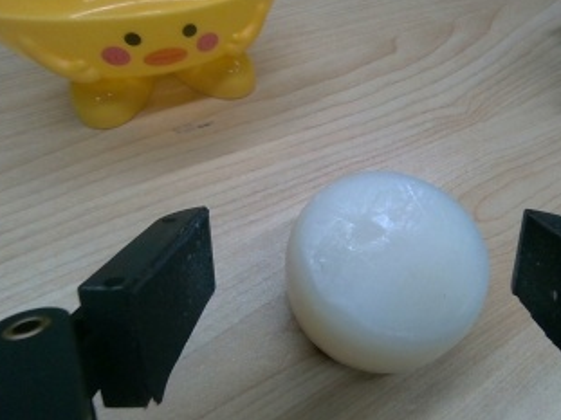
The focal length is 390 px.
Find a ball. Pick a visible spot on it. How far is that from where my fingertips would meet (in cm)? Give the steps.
Where the fingertips would meet: pixel (362, 229), depth ≈ 11.2 cm
Ball: pixel (390, 269), depth ≈ 11.4 cm
Ahead = object depth − fingertip depth = 11.4 − 11.2 = 0.2 cm
Right of the fingertips ≈ 0.9 cm
Down from the fingertips ≈ 1.2 cm
Total distance = √(ahead² + right² + down²) = √(0.2² + 0.9² + 1.2²) = 1.5 cm
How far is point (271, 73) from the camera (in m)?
0.218
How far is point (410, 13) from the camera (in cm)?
27.2
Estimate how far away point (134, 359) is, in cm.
6.4
